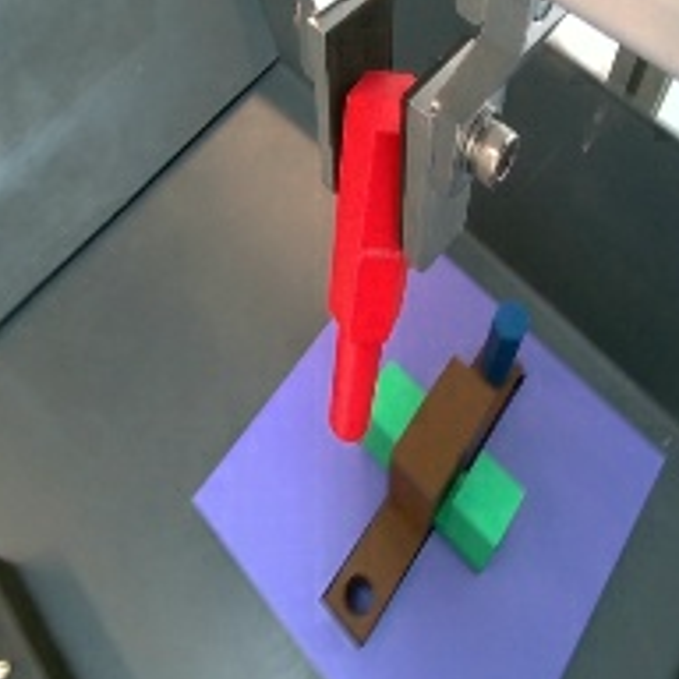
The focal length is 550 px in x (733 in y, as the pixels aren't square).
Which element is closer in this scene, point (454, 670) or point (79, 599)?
point (454, 670)

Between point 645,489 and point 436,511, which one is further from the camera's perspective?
point 645,489

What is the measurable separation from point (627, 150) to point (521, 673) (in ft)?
0.87

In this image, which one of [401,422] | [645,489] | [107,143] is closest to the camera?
[401,422]

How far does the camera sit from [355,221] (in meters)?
0.14

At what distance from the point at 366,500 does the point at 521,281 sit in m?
0.23

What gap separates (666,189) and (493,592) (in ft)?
0.76

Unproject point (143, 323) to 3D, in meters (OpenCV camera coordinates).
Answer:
(-0.172, -0.011, 0.491)

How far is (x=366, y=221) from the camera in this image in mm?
140

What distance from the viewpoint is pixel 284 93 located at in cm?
57.8

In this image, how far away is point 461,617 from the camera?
13.56 inches

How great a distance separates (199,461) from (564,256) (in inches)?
12.66

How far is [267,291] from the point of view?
49.5 centimetres

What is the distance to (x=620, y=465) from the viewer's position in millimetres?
370

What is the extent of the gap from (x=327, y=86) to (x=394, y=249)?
3.6cm

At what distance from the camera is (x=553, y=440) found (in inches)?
14.94

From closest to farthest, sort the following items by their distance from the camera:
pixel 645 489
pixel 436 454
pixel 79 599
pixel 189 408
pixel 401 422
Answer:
pixel 436 454, pixel 401 422, pixel 645 489, pixel 79 599, pixel 189 408

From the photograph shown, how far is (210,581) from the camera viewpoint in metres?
0.41

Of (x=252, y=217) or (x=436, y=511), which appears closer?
(x=436, y=511)

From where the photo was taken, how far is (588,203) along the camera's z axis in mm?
408

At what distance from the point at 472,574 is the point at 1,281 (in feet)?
1.41

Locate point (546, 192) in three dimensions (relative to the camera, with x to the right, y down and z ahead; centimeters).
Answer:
(16.6, -8.9, 43.3)

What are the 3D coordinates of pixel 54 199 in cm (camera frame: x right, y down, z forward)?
(-25.7, -9.5, 50.3)
